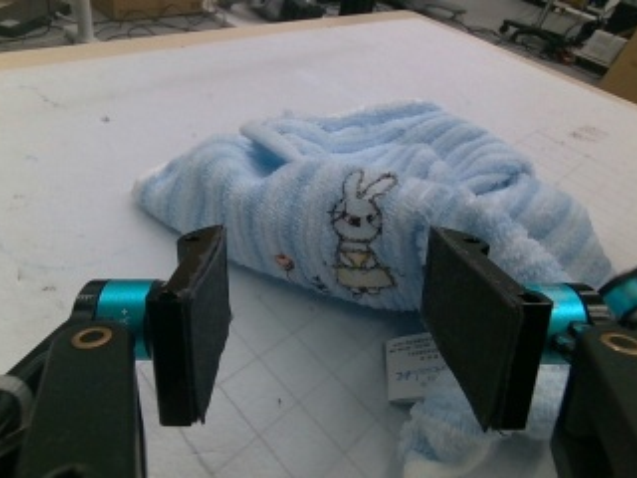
the blue towel at 381,212 camera distance:
170 millimetres
range to the spot at 265,359:
173 millimetres
the spot at 172,94 distance from lens:
318 millimetres
the spot at 265,359 ↔ the blue towel at 381,212 distance:
75 millimetres
the spot at 84,38 camera distance:
1703 millimetres
